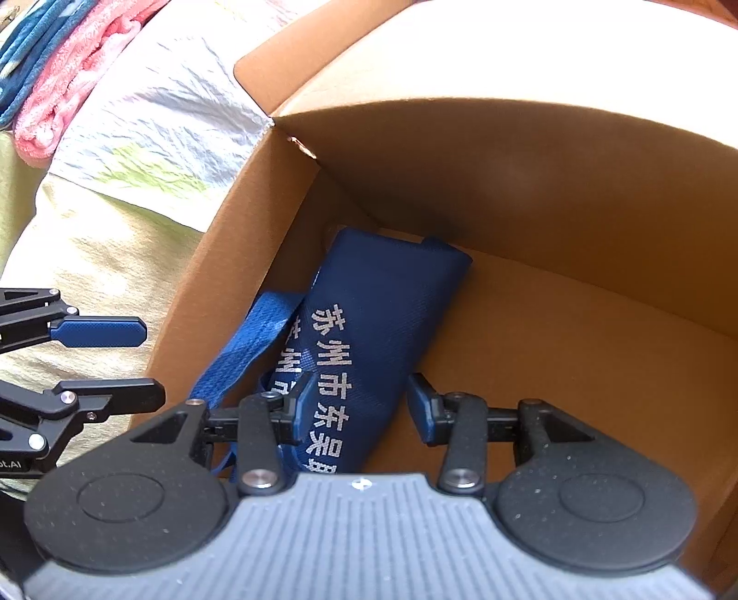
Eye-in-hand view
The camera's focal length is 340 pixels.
Any idea how far the spot at pixel column 298, row 579 is from the spot at pixel column 379, row 512? (in inches)
0.7

Any idea how far the spot at pixel column 373, row 481 is from the spot at pixel column 210, row 537? (in inches)
1.2

Any idea how far the spot at pixel column 219, row 423 is from the spot at pixel column 157, row 424? (in inches)
0.7

which one is more distant the spot at pixel column 379, row 512 or the spot at pixel column 231, row 429
spot at pixel column 231, row 429

Along the viewing direction, how far away is the spot at pixel column 219, row 423? (in inches)
3.3

What's the camera's distance to the spot at pixel column 373, row 481? (in inches)
2.2

